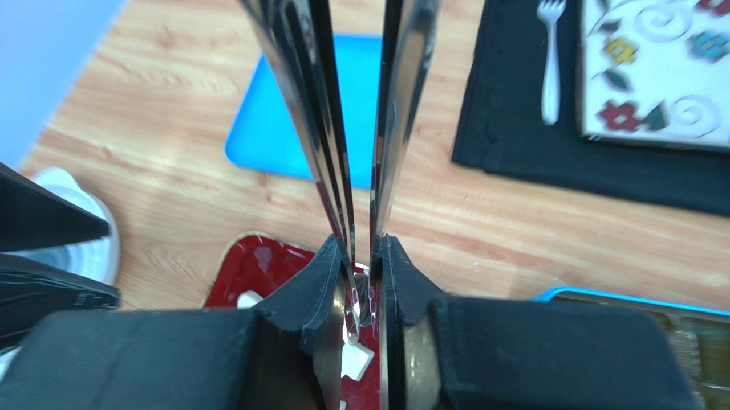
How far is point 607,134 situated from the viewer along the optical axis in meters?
0.334

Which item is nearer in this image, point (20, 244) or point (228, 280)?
point (20, 244)

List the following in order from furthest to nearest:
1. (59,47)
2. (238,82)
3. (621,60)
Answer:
(59,47), (238,82), (621,60)

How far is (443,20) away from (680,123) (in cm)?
26.2

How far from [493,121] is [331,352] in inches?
13.22

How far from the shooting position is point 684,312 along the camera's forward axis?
0.252m

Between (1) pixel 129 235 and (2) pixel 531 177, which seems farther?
(1) pixel 129 235

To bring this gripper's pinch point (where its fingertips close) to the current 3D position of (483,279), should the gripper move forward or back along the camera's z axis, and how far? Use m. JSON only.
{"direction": "forward", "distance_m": 0.181}

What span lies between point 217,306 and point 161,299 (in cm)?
6.7

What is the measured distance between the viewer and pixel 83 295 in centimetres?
19.4

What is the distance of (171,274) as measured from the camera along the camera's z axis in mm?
378

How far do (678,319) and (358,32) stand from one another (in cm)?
41.4

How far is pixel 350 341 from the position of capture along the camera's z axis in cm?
31.9

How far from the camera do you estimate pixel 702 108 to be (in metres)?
0.336

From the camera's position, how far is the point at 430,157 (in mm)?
378

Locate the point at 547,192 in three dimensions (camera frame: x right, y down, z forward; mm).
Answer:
(178, -10, 348)

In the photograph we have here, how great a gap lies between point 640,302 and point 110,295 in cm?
34.2

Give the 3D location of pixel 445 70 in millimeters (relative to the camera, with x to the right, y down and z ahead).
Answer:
(96, -149, 410)

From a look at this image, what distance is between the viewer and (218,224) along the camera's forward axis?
1.276 feet

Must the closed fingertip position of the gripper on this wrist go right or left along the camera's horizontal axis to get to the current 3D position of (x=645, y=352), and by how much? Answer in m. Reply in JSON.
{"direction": "right", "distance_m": 0.025}

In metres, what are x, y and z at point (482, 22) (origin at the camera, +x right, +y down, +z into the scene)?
(0.141, -0.208, 0.419)

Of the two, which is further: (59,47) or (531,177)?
(59,47)

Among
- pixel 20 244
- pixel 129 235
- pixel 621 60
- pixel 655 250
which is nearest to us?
pixel 20 244

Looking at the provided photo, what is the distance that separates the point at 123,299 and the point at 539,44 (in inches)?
20.33

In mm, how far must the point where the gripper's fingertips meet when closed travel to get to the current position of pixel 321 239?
221

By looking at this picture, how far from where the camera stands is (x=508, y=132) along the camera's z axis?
0.361 m

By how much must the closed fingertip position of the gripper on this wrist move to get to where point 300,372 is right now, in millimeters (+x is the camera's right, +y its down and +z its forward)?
(-8, 7, -96)
